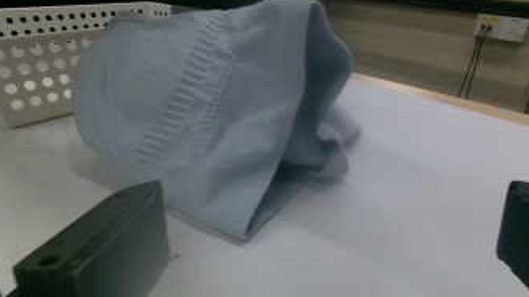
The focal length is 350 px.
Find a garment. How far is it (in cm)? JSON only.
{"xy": [220, 99], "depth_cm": 21.8}
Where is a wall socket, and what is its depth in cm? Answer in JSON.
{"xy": [502, 27], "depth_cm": 122.5}
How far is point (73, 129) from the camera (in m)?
0.338
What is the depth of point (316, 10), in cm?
21.0
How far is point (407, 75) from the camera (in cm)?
151.4
